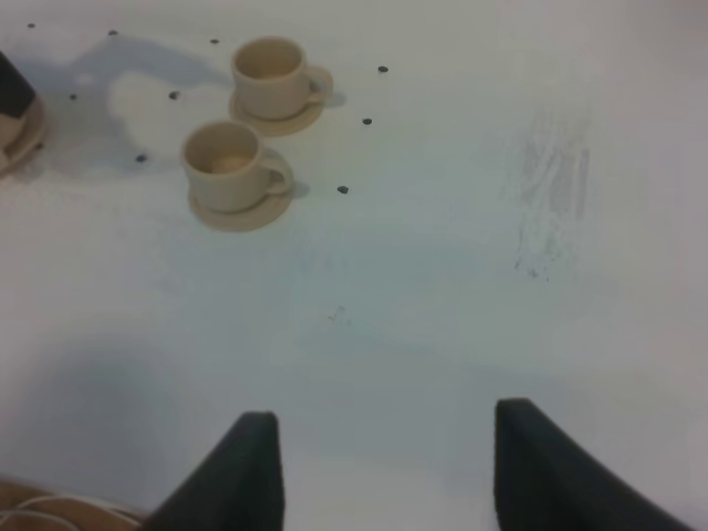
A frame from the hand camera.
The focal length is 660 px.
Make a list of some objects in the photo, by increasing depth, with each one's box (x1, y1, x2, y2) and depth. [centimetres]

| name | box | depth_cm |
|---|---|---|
| beige saucer | [189, 194, 292, 231] | 46.6 |
| beige cup | [231, 38, 333, 121] | 48.3 |
| beige cup | [181, 122, 293, 212] | 48.4 |
| beige saucer | [0, 96, 48, 176] | 52.4 |
| beige saucer | [229, 92, 324, 137] | 52.4 |

